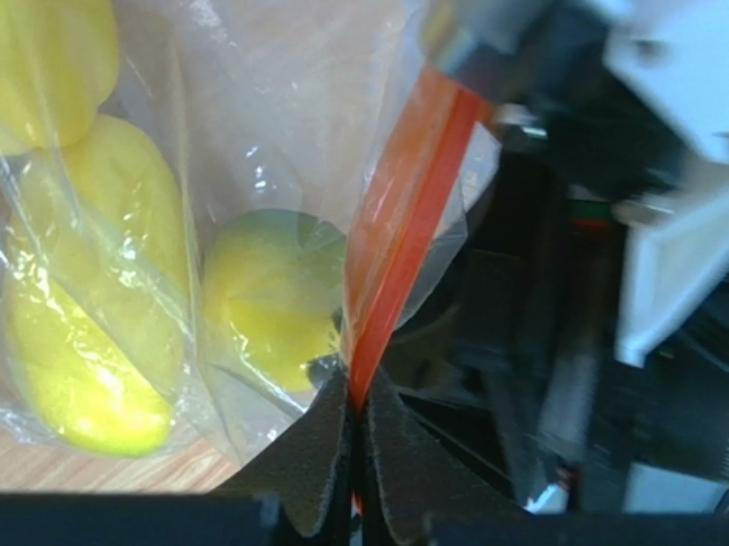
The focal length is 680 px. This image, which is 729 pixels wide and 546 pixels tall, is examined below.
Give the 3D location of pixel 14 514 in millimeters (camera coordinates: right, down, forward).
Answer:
(-17, 12, 33)

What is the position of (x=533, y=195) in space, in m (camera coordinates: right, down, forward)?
(0.036, -0.017, 0.146)

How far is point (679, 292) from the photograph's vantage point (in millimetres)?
130

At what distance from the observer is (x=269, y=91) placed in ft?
0.876

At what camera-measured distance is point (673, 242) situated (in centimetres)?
13.0

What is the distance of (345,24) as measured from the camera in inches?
10.72

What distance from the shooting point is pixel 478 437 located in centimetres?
17.7

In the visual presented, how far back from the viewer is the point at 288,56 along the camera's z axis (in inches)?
10.48

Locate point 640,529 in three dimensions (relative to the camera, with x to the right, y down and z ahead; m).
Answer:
(0.014, 0.013, 0.033)

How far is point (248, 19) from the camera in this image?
0.260 meters

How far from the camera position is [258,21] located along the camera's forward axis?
261 millimetres

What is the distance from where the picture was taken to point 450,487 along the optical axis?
82mm
